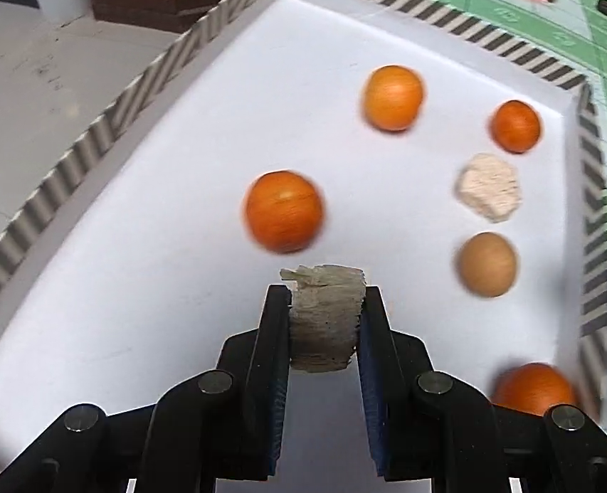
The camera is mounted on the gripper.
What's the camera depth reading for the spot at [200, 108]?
Close to 21.3 cm.

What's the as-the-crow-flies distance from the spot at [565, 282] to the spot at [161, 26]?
Best guess: 160.6 cm.

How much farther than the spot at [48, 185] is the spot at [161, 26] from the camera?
About 126.6 cm further away.

